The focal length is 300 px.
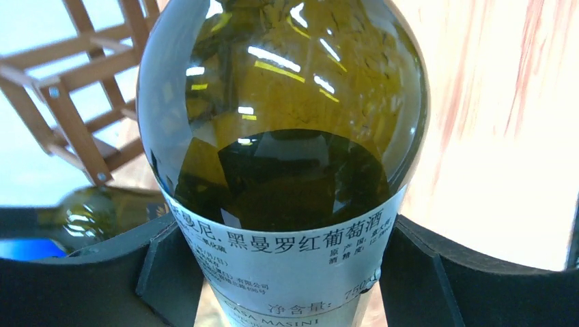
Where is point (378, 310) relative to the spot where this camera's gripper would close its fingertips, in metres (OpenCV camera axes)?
(0.099, 0.150, 0.193)

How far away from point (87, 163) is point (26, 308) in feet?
1.065

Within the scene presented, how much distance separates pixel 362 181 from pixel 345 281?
3.5 centimetres

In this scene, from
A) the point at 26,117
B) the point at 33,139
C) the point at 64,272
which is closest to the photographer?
the point at 64,272

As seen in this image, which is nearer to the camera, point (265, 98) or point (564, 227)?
point (265, 98)

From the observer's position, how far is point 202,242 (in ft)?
0.244

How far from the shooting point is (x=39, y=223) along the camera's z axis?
24.5 cm

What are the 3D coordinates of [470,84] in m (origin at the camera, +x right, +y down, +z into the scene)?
(0.203, -0.095, 0.337)

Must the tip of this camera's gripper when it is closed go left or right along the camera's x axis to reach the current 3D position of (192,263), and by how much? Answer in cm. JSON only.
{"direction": "left", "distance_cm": 3.9}

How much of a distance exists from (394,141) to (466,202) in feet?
1.026

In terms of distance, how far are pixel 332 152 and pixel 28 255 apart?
0.426 m

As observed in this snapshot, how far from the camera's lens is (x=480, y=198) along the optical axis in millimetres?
317

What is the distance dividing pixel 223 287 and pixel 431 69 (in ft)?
1.195

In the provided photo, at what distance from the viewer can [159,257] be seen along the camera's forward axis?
0.086m

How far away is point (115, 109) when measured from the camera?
17.57 inches

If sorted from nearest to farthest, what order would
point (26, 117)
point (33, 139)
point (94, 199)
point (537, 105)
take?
point (94, 199) < point (537, 105) < point (26, 117) < point (33, 139)

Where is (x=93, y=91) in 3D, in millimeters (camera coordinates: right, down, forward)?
(-380, -142, 550)

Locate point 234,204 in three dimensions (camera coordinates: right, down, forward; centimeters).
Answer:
(-1.3, 0.8, 6.2)

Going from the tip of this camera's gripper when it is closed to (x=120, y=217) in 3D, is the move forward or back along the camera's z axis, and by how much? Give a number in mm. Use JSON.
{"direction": "forward", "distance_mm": 139}

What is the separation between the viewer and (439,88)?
1.152 feet

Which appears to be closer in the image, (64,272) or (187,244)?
(64,272)

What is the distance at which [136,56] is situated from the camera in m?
0.332

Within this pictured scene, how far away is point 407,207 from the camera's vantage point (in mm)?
346

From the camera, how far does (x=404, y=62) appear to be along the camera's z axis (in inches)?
2.49

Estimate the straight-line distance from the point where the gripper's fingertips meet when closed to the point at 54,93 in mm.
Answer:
268

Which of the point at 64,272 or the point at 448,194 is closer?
the point at 64,272

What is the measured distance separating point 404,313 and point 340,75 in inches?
3.30
